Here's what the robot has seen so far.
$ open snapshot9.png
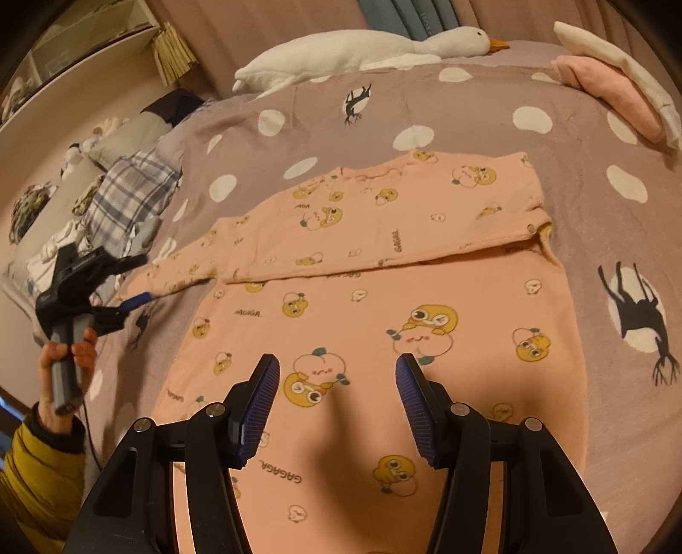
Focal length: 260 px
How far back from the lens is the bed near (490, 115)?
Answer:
approximately 285 mm
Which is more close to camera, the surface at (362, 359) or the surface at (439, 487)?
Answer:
the surface at (439, 487)
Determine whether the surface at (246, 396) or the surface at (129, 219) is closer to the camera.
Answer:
the surface at (246, 396)
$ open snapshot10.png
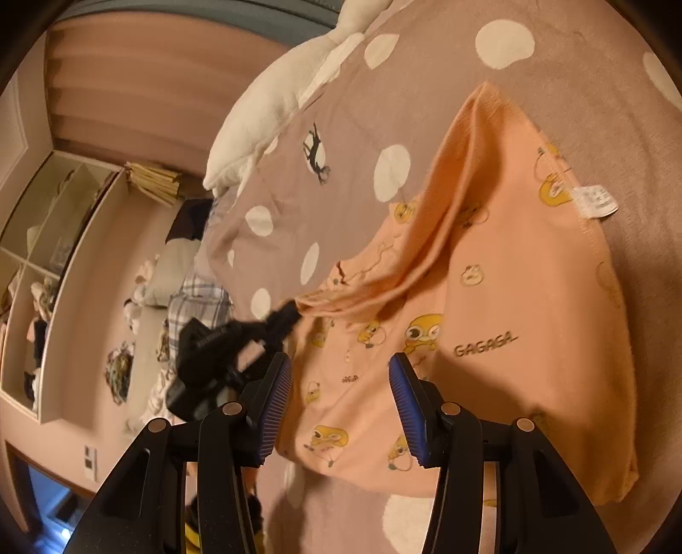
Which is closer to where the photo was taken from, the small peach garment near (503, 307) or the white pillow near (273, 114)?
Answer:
the small peach garment
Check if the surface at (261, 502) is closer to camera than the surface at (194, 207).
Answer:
yes
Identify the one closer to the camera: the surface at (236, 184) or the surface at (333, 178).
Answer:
the surface at (333, 178)
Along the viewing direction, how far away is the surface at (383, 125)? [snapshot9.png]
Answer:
approximately 380 mm
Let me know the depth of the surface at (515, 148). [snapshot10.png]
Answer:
approximately 116 mm
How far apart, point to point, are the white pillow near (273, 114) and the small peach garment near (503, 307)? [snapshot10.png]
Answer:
approximately 576 mm
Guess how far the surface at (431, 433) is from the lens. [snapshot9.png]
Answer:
approximately 69 mm
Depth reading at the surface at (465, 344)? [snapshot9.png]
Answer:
approximately 148 mm
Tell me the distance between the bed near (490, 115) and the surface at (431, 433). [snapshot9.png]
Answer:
approximately 432 mm
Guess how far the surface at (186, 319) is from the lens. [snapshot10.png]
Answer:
approximately 911 mm
